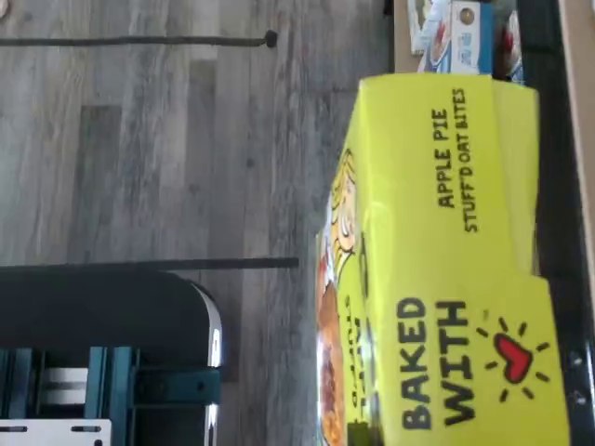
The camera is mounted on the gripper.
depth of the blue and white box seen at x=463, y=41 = 822 mm
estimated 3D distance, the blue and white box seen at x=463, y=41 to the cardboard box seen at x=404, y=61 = 234 mm
